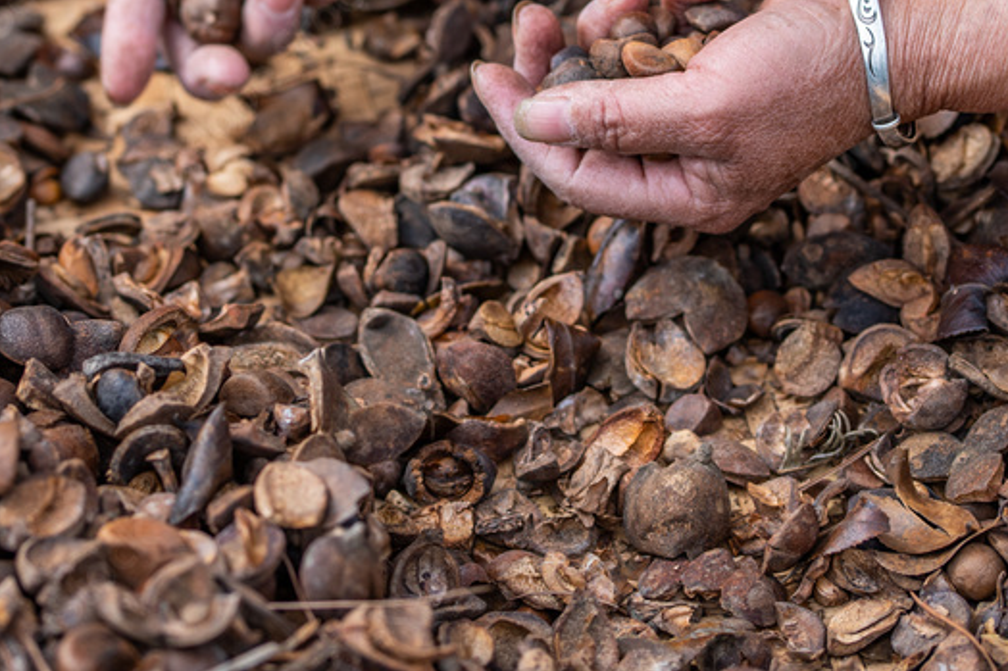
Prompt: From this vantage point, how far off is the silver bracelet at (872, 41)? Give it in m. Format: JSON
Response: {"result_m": 0.550}

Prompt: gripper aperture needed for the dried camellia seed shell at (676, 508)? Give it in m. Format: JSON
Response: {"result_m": 0.030}

